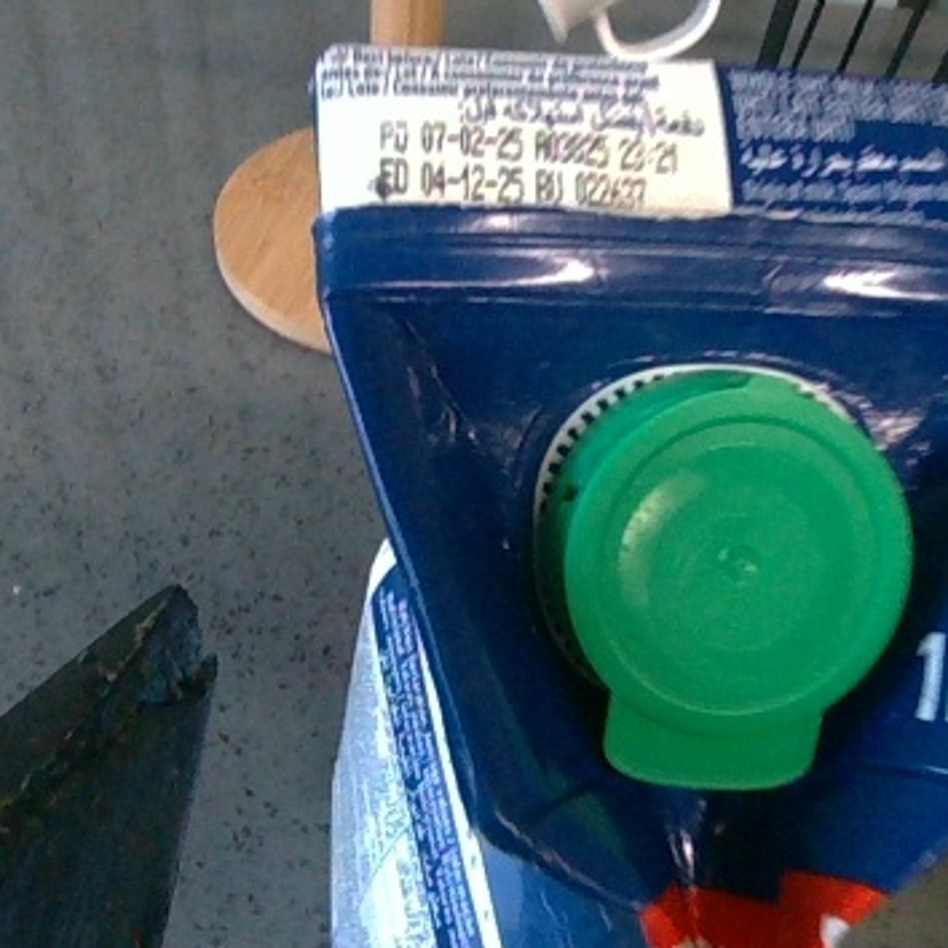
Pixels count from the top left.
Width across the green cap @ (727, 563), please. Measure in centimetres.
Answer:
2.8 centimetres.
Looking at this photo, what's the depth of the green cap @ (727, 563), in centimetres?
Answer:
8.1 centimetres.
